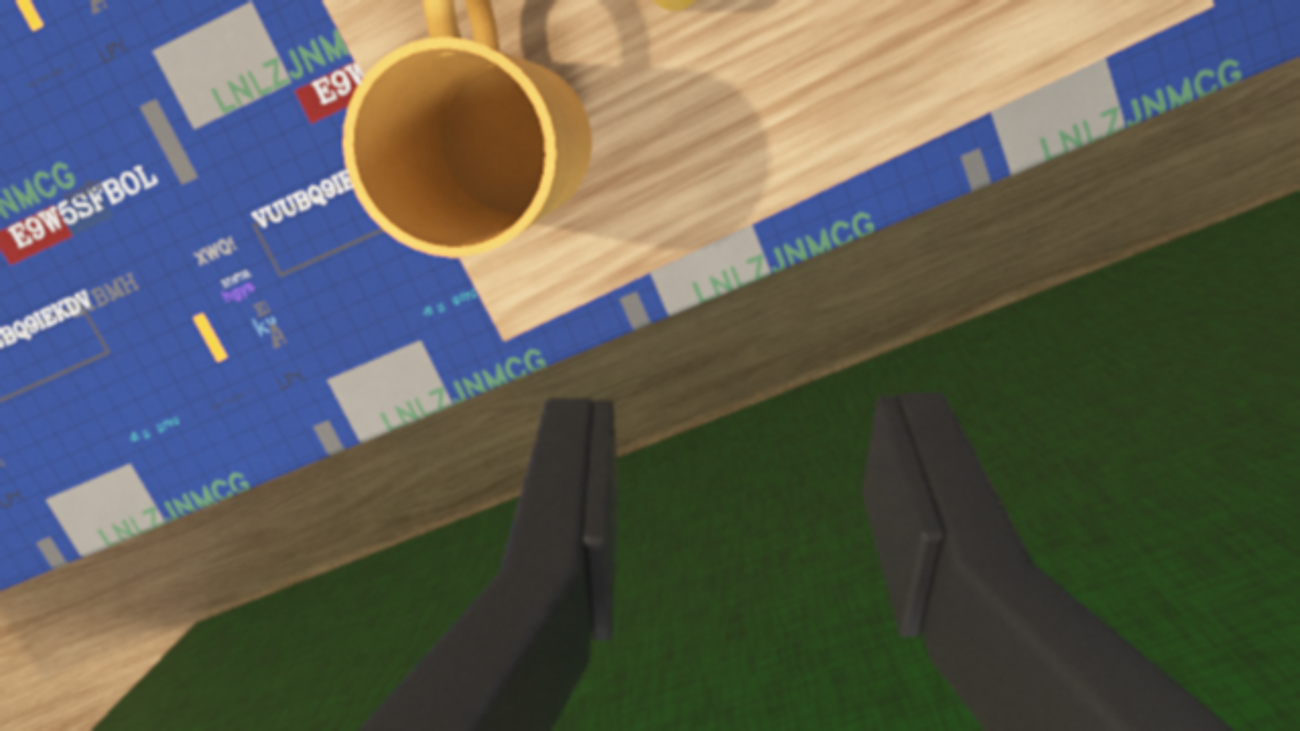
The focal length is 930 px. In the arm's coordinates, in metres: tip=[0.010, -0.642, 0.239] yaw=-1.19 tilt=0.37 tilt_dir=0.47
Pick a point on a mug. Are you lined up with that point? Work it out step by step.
Mug: at (464, 139)
Where the gripper would land: (704, 209)
Gap right in the image ≈ -0.104 m
Gap up in the image ≈ 0.033 m
Image right, in the arm's axes = (cos(yaw), sin(yaw)) = (cos(-1.19), sin(-1.19)) = (0.372, -0.928)
Image up, in the arm's axes = (-sin(yaw), cos(yaw)) = (0.928, 0.372)
Move = gap right · image right + gap up · image up = -0.104 · (0.372, -0.928) + 0.033 · (0.928, 0.372) = (-0.008, 0.109) m
New position = tip + move = (0.010, -0.642) + (-0.008, 0.109) = (0.002, -0.533) m
Distance to move = √((-0.008)² + 0.109²) = 0.109 m
Lined up (within 0.02 m)? 0.109 ≥ 0.02, so no
